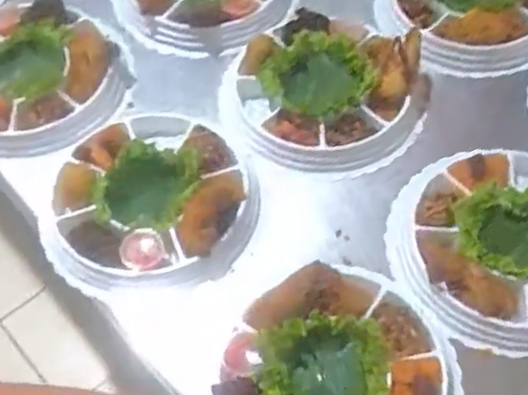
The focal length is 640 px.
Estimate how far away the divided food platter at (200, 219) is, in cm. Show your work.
Edge pixels: (51, 202), (260, 202)
Actual span ≈ 20.9 cm
Span in the image = 260 − 51 = 209 px
Distance = focal length × actual span / span in the image = 640 × 20.9 / 209 = 64.0 cm
